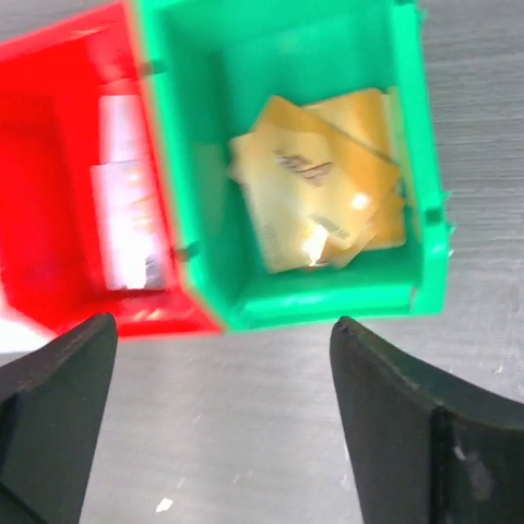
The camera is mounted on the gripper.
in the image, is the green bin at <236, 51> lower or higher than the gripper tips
higher

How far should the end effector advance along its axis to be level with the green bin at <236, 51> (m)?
0.203

